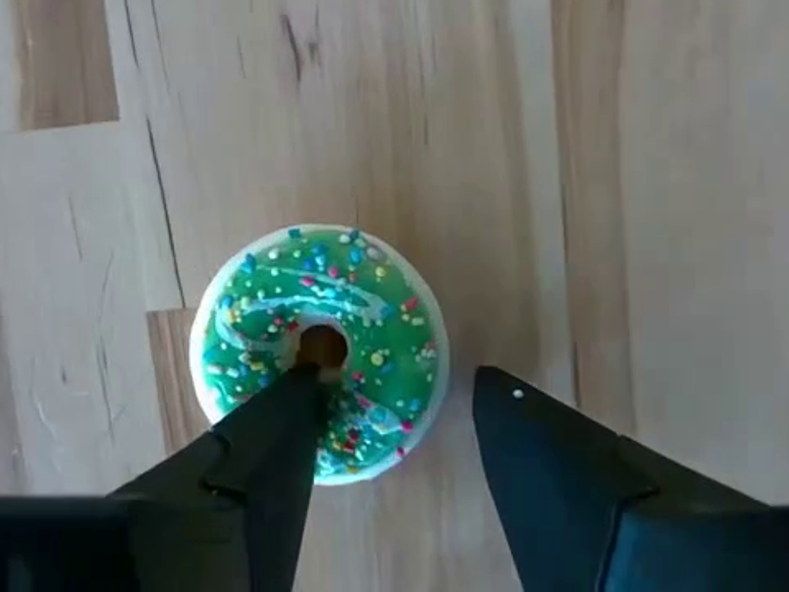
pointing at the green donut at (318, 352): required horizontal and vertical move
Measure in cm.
Needs 1.7 cm to the left and 1.5 cm up to point at the green donut at (318, 352).
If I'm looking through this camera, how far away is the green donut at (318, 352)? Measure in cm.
It's roughly 9.4 cm from the lens.
